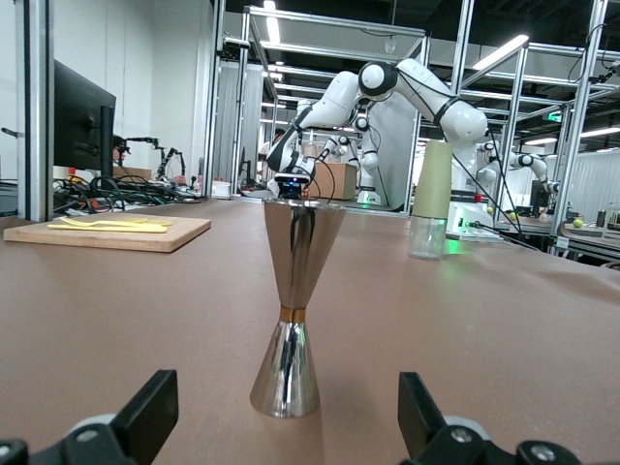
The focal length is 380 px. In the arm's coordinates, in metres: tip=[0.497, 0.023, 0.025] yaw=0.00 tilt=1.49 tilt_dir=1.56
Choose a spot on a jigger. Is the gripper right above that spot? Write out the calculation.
Jigger: pixel (302, 227)
Where the gripper would land: (283, 461)
Error right in the image ≈ 0.000 m
Error up in the image ≈ 0.033 m
Image right, in the arm's axes = (cos(yaw), sin(yaw)) = (cos(0.00), sin(0.00)) = (1.000, 0.000)
Image up, in the arm's axes = (-sin(yaw), cos(yaw)) = (0.000, 1.000)
Move = error right · image right + error up · image up = 0.000 · (1.000, 0.000) + 0.033 · (0.000, 1.000) = (0.000, 0.033) m
Goal = tip + move = (0.497, 0.023) + (0.000, 0.033) = (0.497, 0.056) m
Length of the move = √(0.000² + 0.033²) = 0.033 m
Lined up (within 0.02 m)? 0.033 ≥ 0.02, so no
